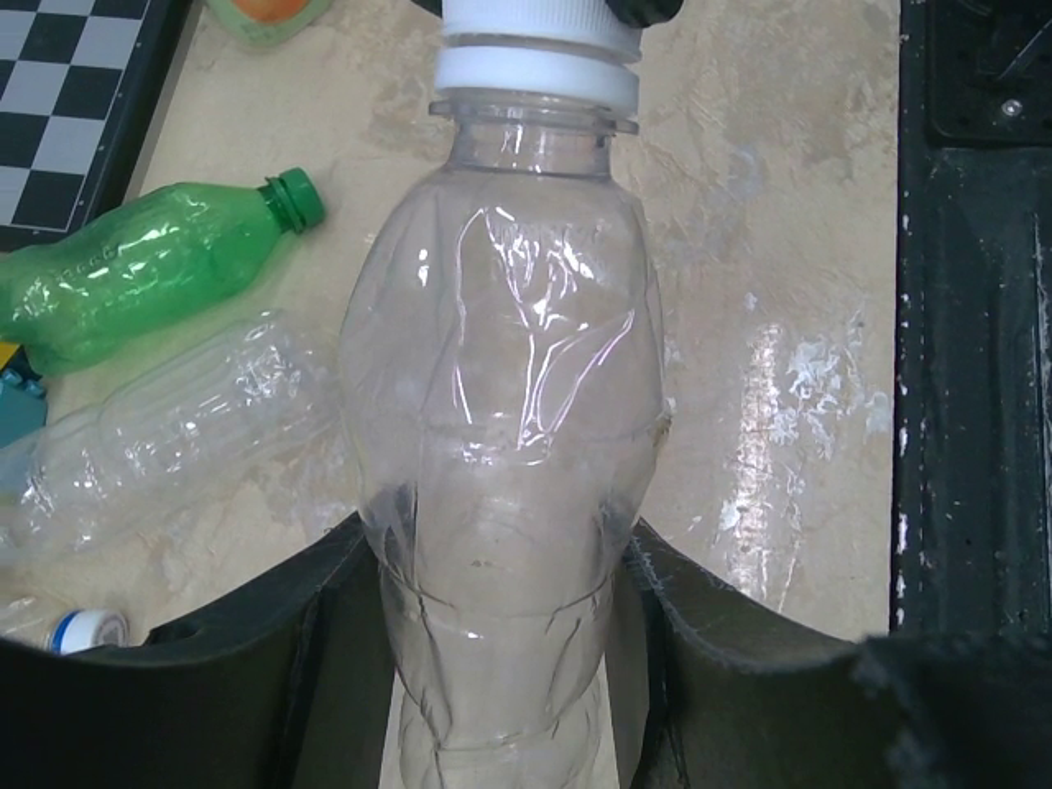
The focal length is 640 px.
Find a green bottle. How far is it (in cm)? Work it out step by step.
Position in the image: (184, 247)
Opposite edges: (131, 203), (182, 317)
Span in pixels = √((182 - 131)² + (317 - 203)²) = 125 px
True span ≈ 5.8 cm
Depth = focal length · true span / span in pixels = 640 · 5.8 / 125 = 29.7 cm
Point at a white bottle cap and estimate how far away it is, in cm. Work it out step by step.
Position in the image: (585, 69)
Opposite edges: (445, 42), (637, 60)
Span in pixels = √((637 - 445)² + (60 - 42)²) = 193 px
True span ≈ 2.7 cm
Depth = focal length · true span / span in pixels = 640 · 2.7 / 193 = 9.0 cm
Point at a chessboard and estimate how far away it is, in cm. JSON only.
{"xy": [86, 64], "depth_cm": 37.6}
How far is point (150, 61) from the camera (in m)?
0.38
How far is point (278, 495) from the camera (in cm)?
32.1
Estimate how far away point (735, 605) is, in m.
0.08
